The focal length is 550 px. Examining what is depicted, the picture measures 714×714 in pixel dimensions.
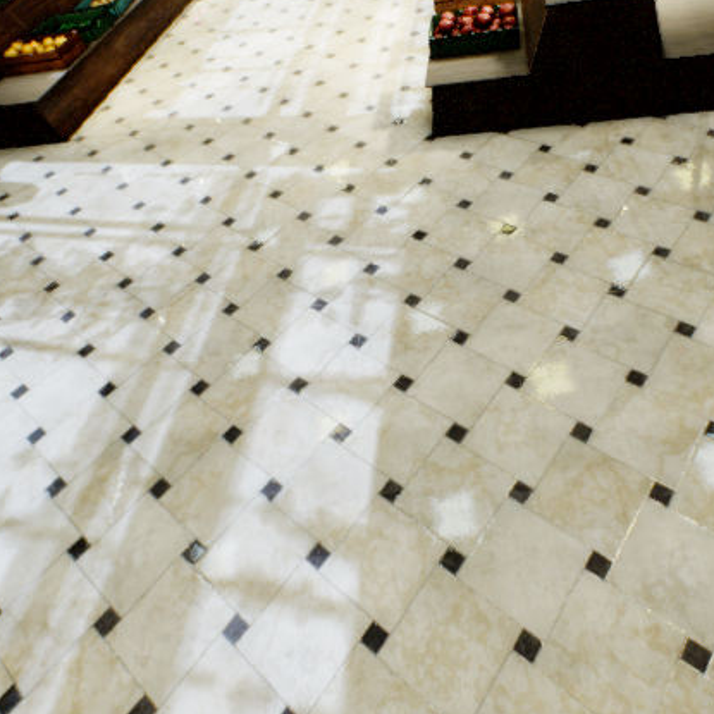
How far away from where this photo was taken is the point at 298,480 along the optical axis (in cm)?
294

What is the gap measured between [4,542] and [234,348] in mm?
1510

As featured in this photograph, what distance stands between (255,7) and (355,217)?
5.20 meters

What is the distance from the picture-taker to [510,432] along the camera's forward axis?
2787 millimetres

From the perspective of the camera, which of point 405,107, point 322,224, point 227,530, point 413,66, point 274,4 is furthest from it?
point 274,4

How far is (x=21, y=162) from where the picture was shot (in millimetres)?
5899

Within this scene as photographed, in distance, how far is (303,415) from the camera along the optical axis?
10.4ft

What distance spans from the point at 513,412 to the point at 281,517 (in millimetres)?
1279

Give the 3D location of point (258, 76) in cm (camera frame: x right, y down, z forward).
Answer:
(-107, -314, 601)

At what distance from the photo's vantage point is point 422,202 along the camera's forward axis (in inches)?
159

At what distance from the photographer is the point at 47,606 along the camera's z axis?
290 centimetres

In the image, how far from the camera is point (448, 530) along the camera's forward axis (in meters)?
2.59

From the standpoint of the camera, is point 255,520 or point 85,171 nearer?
point 255,520

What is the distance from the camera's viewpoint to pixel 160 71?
6.66 m

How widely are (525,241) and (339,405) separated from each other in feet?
5.43

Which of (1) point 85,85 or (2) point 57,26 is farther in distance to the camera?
(2) point 57,26

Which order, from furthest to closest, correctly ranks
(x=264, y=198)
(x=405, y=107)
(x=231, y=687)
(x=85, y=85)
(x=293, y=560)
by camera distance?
(x=85, y=85) > (x=405, y=107) > (x=264, y=198) > (x=293, y=560) > (x=231, y=687)

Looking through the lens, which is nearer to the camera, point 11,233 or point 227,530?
point 227,530

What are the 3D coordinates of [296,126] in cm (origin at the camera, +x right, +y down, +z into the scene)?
(-56, -221, 516)

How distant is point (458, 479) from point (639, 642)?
0.98 metres

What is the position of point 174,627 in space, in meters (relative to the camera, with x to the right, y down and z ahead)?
(-0.79, 1.18, 2.68)

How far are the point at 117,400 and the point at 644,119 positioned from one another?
171 inches

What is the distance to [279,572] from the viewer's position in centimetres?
269
